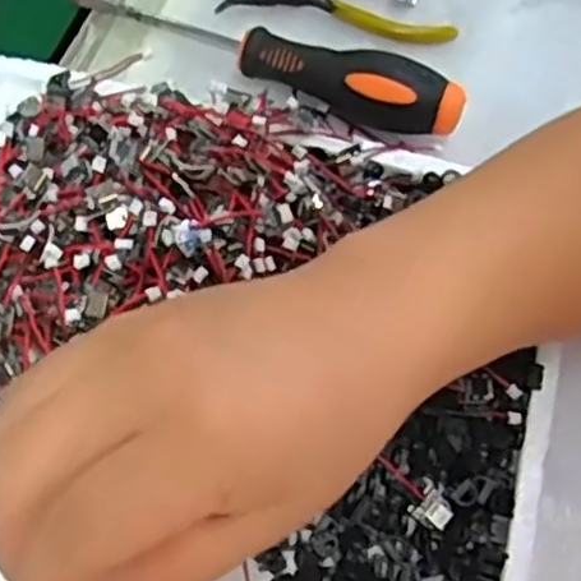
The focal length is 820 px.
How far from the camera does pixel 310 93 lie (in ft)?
1.285

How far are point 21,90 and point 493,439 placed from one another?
25.4cm

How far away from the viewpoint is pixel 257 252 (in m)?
0.317

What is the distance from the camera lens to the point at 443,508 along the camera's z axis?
301 mm

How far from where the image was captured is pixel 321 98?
39.2 centimetres

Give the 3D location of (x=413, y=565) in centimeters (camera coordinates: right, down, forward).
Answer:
(4.4, 10.1, 29.9)

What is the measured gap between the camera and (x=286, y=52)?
1.255 feet

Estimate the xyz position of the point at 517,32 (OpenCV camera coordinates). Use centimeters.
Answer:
(11.4, -12.9, 42.7)

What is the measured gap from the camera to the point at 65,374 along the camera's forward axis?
0.651ft

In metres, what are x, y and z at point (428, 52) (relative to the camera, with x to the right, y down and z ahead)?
(0.067, -0.117, 0.416)

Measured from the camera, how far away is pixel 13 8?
40.21 inches

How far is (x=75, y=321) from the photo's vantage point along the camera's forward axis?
286mm

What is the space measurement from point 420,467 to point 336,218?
105mm

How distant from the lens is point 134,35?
0.407m

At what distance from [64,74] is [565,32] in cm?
24.9
